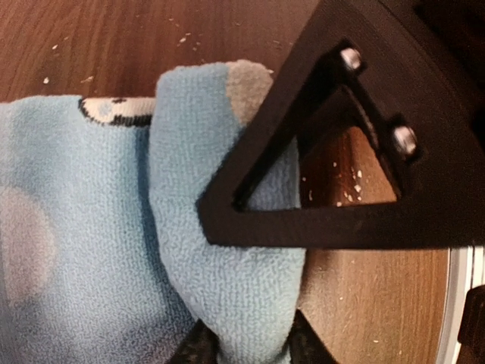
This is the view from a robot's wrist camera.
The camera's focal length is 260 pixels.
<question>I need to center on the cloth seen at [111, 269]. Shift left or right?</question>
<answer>left</answer>
